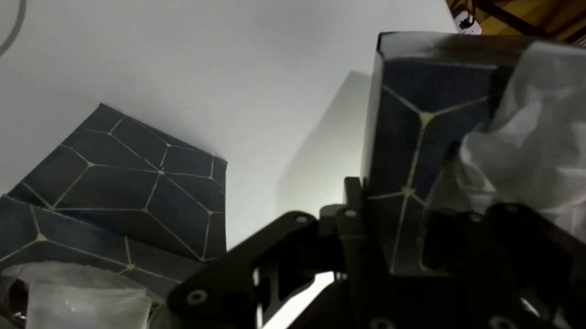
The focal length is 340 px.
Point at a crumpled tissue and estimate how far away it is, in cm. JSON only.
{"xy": [526, 145], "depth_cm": 11.4}
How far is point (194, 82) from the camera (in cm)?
26.4
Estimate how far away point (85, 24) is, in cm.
23.5
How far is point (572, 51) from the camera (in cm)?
10.4
